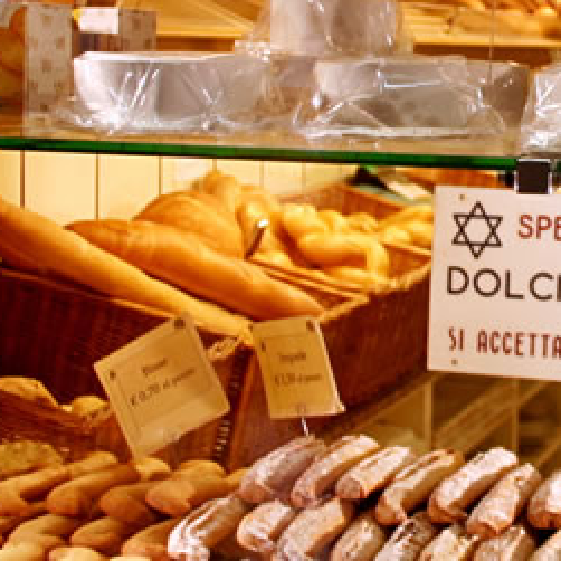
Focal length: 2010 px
Who's farther from the camera here, the wicker basket at column 354, row 336 or the price tag at column 162, row 387? Answer in a sentence.
=> As for the wicker basket at column 354, row 336 and the price tag at column 162, row 387, the farther away is the wicker basket.
How distant is the price tag at column 162, row 387 from the wicker basket at column 354, row 336, in feet? Answer in a sentence.
=> The estimated distance from the price tag at column 162, row 387 to the wicker basket at column 354, row 336 is 2.2ft.
